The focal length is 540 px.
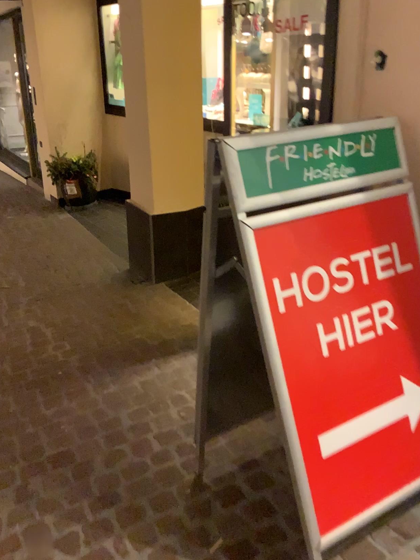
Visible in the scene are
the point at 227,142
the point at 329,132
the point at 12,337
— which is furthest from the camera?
the point at 12,337

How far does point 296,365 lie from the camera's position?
4.48 ft

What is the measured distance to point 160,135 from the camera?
3.39m

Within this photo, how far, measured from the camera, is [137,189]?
3516 mm

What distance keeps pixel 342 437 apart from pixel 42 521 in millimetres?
1014

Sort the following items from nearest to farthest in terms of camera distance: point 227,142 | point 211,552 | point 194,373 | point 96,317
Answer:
point 227,142 < point 211,552 < point 194,373 < point 96,317

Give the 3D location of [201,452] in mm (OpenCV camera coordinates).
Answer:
(-31, 645, 2039)

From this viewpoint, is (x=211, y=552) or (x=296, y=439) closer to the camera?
(x=296, y=439)

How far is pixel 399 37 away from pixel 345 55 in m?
0.21

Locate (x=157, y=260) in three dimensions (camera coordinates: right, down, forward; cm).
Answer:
(-35, -13, 368)

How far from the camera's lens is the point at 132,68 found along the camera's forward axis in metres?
3.25

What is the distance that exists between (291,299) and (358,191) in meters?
0.37

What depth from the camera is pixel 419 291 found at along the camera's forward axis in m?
1.58

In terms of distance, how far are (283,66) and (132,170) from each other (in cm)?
162

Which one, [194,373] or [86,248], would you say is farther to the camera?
[86,248]

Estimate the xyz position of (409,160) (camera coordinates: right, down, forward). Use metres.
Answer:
(0.61, -0.37, 1.65)

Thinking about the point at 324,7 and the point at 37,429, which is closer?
the point at 324,7

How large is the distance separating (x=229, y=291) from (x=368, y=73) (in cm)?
121

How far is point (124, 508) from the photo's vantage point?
5.88 ft

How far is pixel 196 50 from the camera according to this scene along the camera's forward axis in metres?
3.36

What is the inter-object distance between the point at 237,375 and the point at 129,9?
2234mm

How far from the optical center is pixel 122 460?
203 cm

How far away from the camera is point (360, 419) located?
4.80ft
